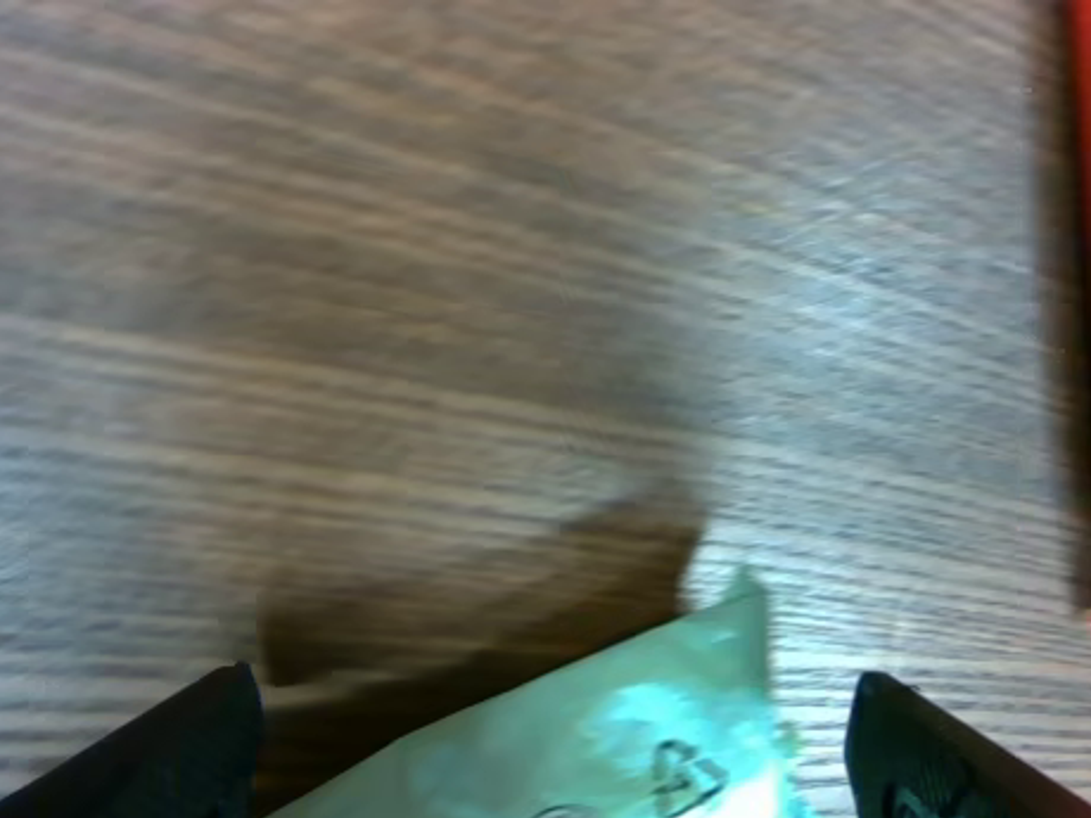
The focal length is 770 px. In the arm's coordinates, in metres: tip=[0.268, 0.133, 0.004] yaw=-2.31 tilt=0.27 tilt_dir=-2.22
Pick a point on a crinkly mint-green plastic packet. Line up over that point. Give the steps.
Crinkly mint-green plastic packet: pixel (620, 759)
Where the gripper would land: (543, 687)
Offset right in the picture ~ 0.008 m
Offset up in the picture ~ -0.006 m
Picture right, in the arm's axes = (cos(yaw), sin(yaw)) = (cos(-2.31), sin(-2.31)) = (-0.674, -0.739)
Picture up, in the arm's axes = (-sin(yaw), cos(yaw)) = (0.739, -0.674)
Move = offset right * picture right + offset up * picture up = 0.008 * (-0.674, -0.739) + (-0.006) * (0.739, -0.674) = (-0.010, -0.002) m
Goal = tip + move = (0.268, 0.133) + (-0.010, -0.002) = (0.258, 0.131) m
Length of the move = sqrt((-0.010)**2 + (-0.002)**2) = 0.010 m
Lined up already (within 0.02 m)? 0.010 < 0.02, so yes
